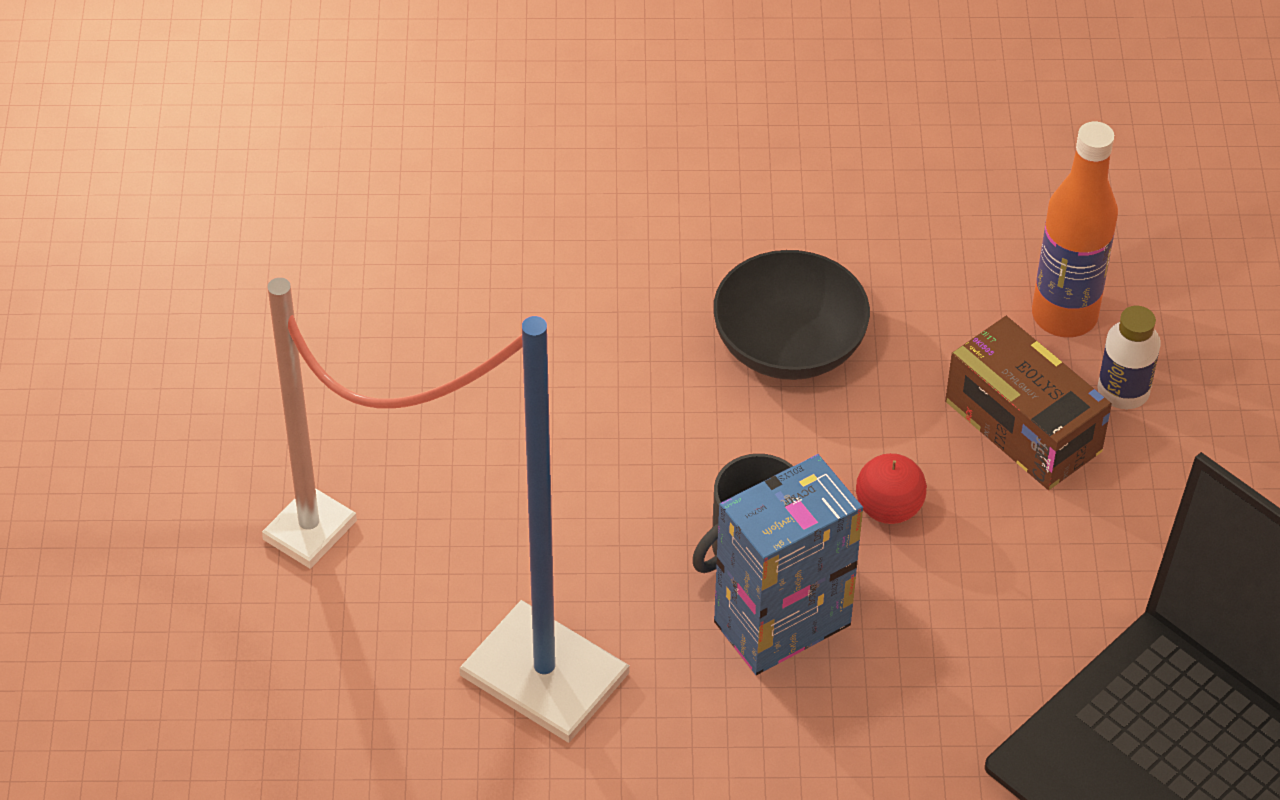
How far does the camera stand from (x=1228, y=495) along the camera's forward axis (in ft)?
8.052

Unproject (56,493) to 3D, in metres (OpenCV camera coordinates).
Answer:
(-0.499, 0.080, 2.681)

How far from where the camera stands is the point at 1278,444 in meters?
2.724

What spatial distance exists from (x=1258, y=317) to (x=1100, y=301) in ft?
0.491

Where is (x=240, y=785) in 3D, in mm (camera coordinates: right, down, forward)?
(-319, 307, 2502)

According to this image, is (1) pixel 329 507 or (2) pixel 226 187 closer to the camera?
(1) pixel 329 507

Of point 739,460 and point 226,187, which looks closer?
point 739,460

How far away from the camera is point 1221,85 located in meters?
2.994

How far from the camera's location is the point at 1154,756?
8.233ft

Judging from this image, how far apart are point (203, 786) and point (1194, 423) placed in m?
0.911

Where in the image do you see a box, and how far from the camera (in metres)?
(1027, 402), 2.663 metres

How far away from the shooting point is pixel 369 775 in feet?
8.229

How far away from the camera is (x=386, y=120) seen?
295.7 centimetres

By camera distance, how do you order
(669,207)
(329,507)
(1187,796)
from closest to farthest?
1. (1187,796)
2. (329,507)
3. (669,207)

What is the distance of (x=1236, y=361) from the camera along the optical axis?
278.2cm

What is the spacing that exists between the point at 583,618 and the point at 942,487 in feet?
1.102

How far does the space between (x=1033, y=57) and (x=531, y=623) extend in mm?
818

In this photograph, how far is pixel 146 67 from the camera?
2.998 m
